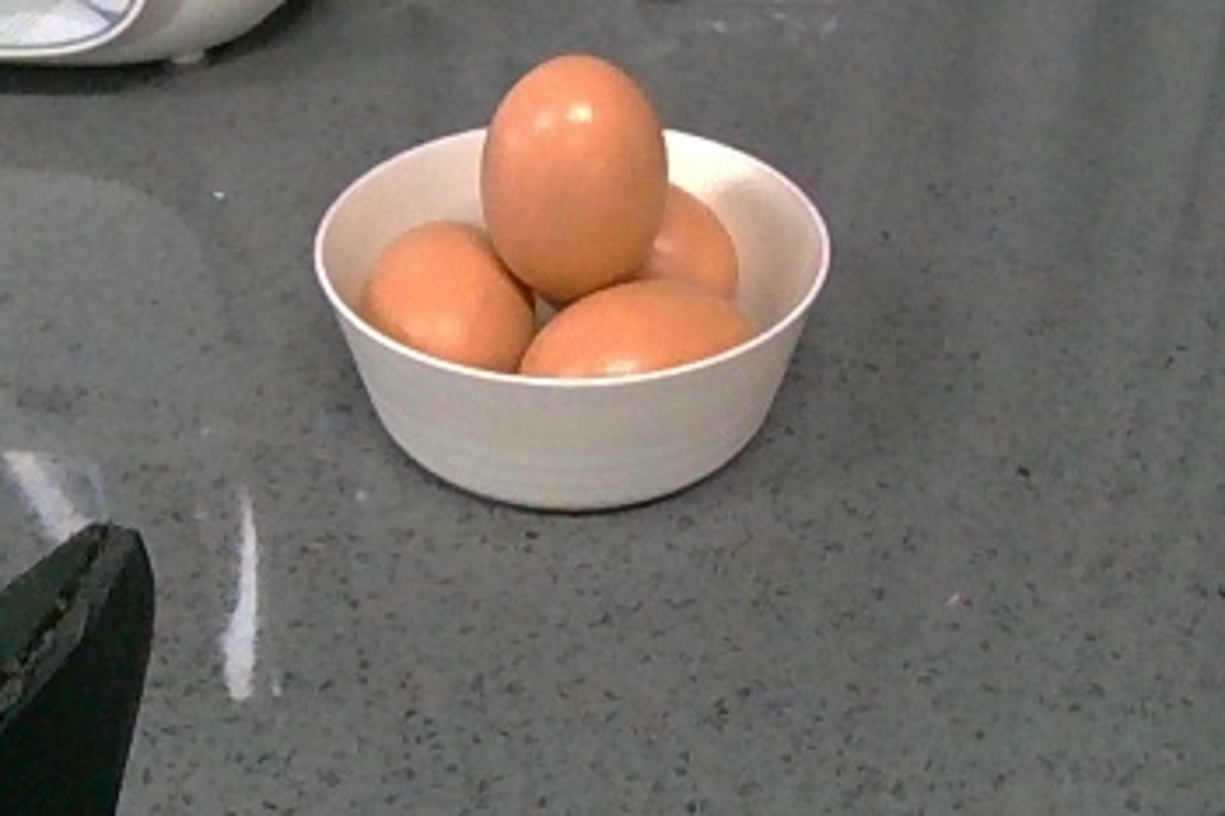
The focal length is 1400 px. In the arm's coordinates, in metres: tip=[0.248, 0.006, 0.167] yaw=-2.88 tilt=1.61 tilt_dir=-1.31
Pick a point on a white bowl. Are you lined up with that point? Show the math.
White bowl: pixel (572, 404)
Where the gripper would land if it went straight down: below the image
Error right in the image ~ -0.013 m
Error up in the image ~ 0.161 m
Image right, in the arm's axes = (cos(yaw), sin(yaw)) = (cos(-2.88), sin(-2.88)) = (-0.966, -0.259)
Image up, in the arm's axes = (-sin(yaw), cos(yaw)) = (0.259, -0.966)
Move = error right * image right + error up * image up = -0.013 * (-0.966, -0.259) + 0.161 * (0.259, -0.966) = (0.054, -0.152) m
Goal = tip + move = (0.248, 0.006) + (0.054, -0.152) = (0.302, -0.146) m
Length of the move = sqrt(0.054**2 + (-0.152)**2) = 0.161 m
Lined up (within 0.02 m)? 0.161 >= 0.02, so no
